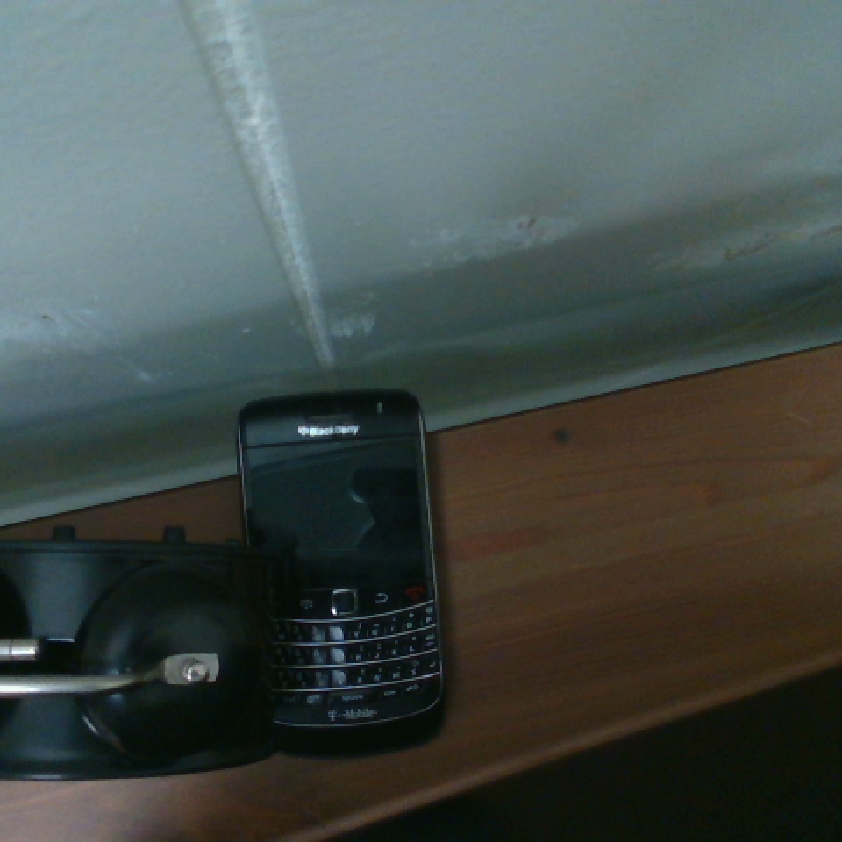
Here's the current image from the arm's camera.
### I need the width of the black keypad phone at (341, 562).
It measures about 4.7 cm.

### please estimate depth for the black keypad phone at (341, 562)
It's roughly 33.3 cm from the lens.

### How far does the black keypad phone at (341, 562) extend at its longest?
It comes to about 10.4 cm.

